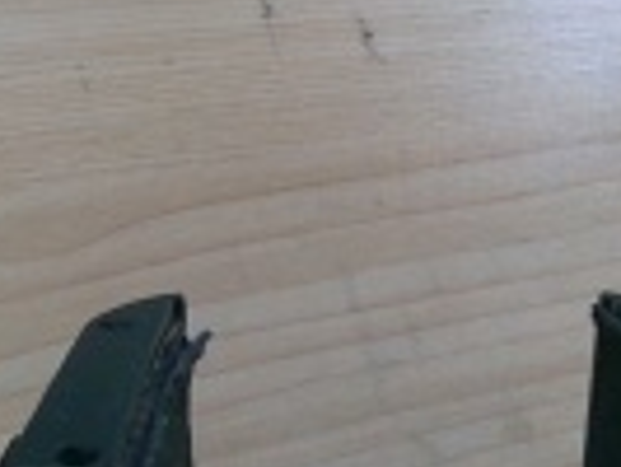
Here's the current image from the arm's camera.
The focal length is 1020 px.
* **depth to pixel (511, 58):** 9.1 in
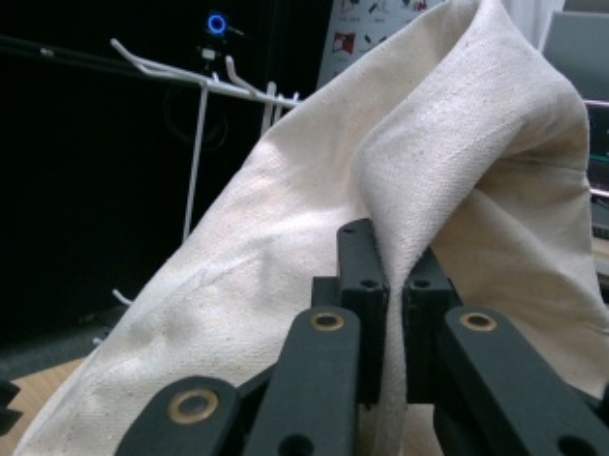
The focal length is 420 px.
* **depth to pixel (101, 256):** 56.9 in
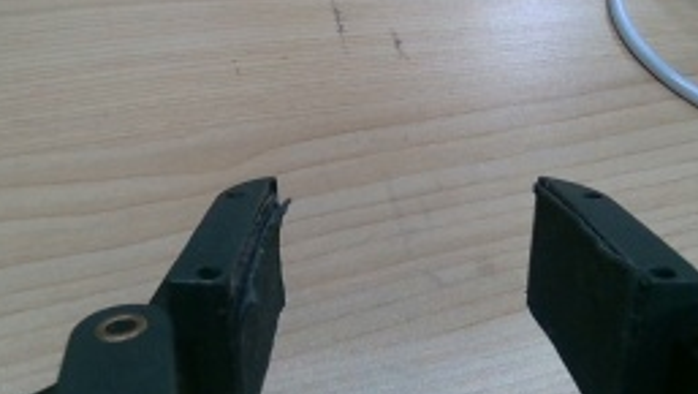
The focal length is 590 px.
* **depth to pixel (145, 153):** 7.6 in
